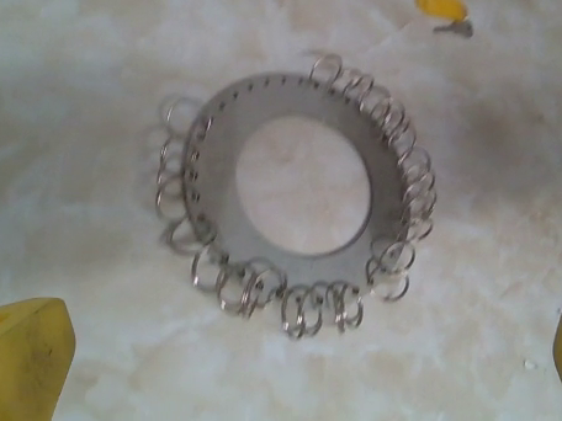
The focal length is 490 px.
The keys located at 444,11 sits 13.6 inches from the gripper's fingertips.
